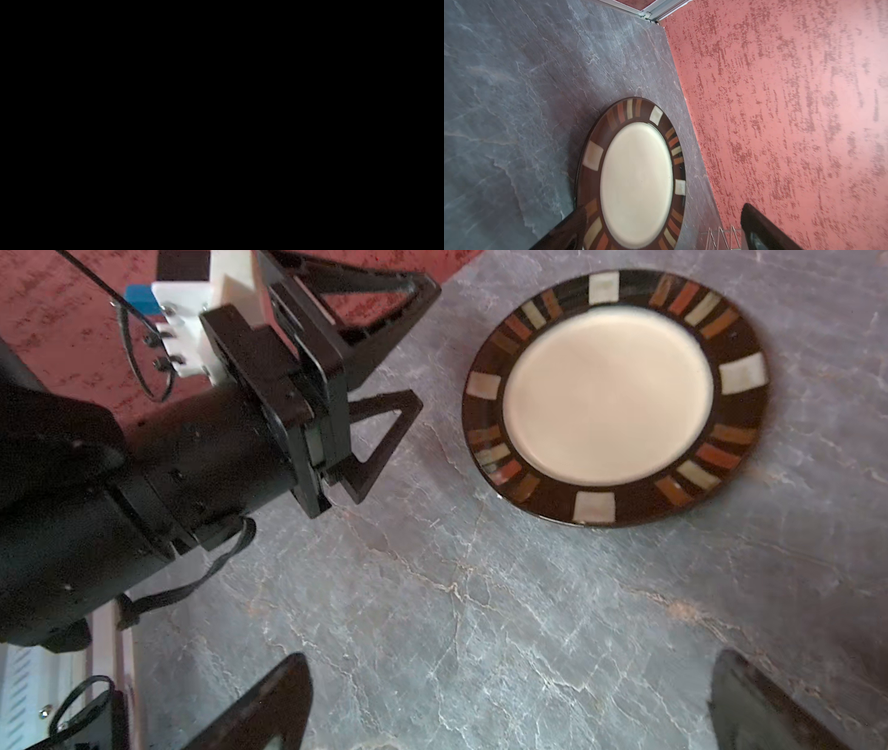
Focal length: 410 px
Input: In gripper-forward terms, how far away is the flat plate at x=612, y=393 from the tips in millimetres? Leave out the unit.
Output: 235
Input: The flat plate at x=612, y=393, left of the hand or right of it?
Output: right
